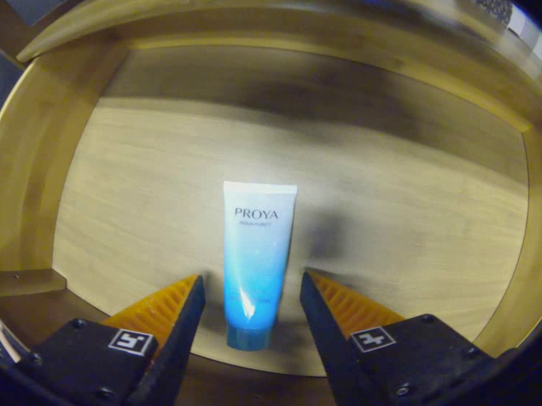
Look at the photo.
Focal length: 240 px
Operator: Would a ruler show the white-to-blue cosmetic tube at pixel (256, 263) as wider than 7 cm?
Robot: Nope
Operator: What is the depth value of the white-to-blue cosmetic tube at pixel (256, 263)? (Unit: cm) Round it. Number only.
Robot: 14
